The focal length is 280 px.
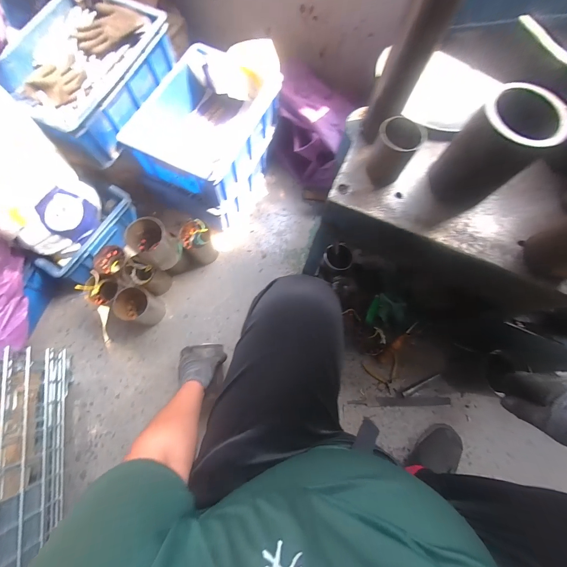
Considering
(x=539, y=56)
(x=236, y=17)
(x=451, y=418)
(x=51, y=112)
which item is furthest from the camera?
(x=236, y=17)

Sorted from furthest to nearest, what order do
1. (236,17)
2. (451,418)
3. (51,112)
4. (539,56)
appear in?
(236,17), (451,418), (51,112), (539,56)

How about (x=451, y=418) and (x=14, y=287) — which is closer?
(x=14, y=287)

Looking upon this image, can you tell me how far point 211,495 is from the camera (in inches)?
15.16

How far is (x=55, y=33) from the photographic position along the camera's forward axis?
2.292ft

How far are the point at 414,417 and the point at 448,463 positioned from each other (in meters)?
0.12

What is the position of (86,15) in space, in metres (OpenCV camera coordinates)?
(-0.526, -0.716, 0.717)

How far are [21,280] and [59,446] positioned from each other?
1.356 ft

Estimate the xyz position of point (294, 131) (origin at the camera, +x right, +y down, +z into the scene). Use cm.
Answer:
(3.5, -49.7, 89.9)

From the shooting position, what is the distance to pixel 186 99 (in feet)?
2.78

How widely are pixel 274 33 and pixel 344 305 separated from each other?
0.99 metres

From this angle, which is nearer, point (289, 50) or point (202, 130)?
point (202, 130)

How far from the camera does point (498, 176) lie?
42.8 cm

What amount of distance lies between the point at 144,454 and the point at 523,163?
0.68 meters

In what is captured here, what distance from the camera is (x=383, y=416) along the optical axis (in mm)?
823

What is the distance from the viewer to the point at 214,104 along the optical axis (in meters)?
0.88

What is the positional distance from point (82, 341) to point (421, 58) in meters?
1.03

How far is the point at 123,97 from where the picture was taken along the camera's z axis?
2.225 ft

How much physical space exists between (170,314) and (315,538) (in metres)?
0.75

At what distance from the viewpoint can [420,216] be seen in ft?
1.66

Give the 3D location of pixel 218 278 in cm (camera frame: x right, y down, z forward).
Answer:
(-21.0, -1.9, 90.1)

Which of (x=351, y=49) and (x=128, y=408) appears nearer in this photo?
(x=128, y=408)

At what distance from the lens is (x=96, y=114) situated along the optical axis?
24.86 inches
